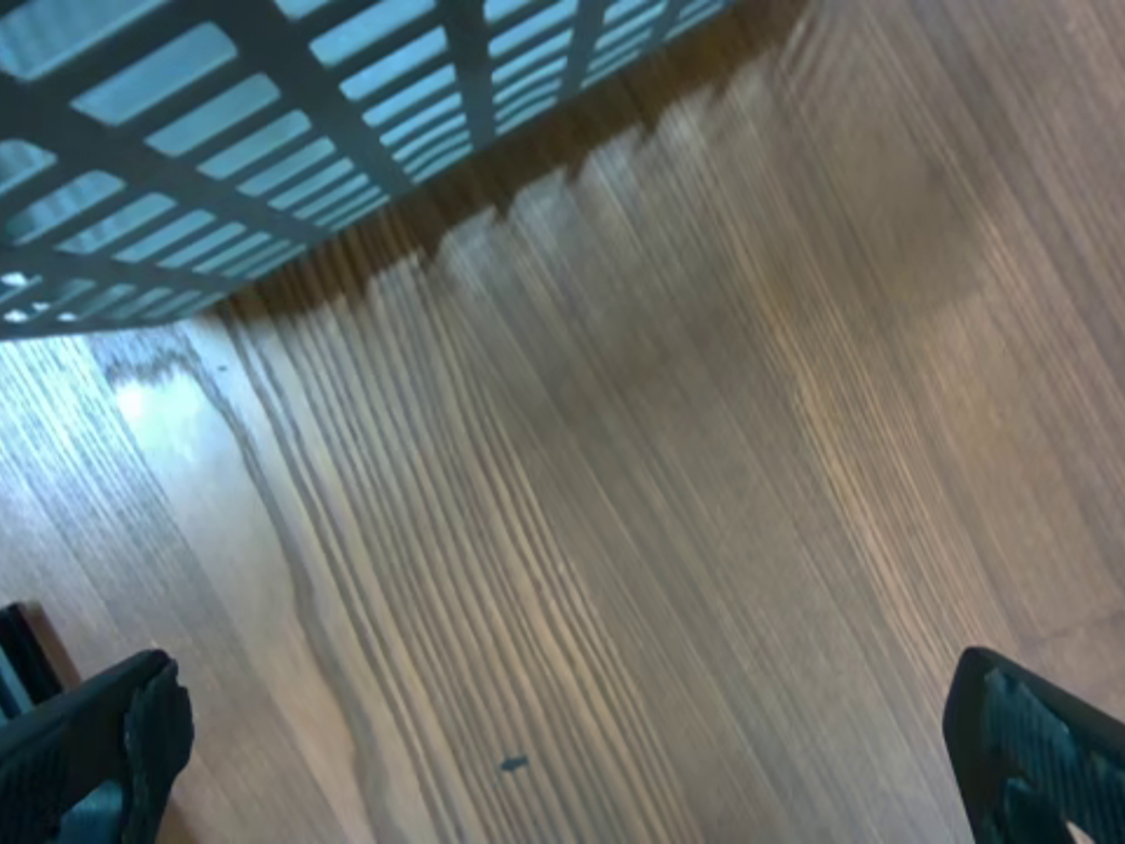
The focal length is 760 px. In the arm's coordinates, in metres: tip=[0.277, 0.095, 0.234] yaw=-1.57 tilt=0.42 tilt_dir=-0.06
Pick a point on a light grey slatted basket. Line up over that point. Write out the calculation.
Light grey slatted basket: at (94, 153)
Where the gripper would land: (551, 481)
Offset right in the picture: about -0.085 m
Offset up in the picture: about 0.081 m
Picture right, in the arm's axes = (cos(yaw), sin(yaw)) = (cos(-1.57), sin(-1.57)) = (0.001, -1.000)
Picture up, in the arm's axes = (-sin(yaw), cos(yaw)) = (1.000, 0.001)
Move = offset right * picture right + offset up * picture up = -0.085 * (0.001, -1.000) + 0.081 * (1.000, 0.001) = (0.081, 0.085) m
New position = tip + move = (0.277, 0.095) + (0.081, 0.085) = (0.358, 0.180) m
Length of the move = sqrt(0.081^2 + 0.085^2) = 0.117 m
Already lined up (within 0.02 m)? 0.117 >= 0.02, so no
